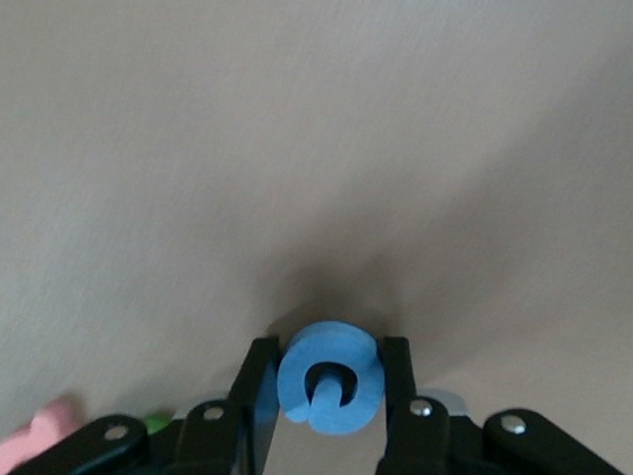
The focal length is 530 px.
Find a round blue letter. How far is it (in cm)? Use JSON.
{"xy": [327, 380], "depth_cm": 14.7}
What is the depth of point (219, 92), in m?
0.153
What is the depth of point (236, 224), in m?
0.158
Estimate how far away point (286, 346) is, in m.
0.161
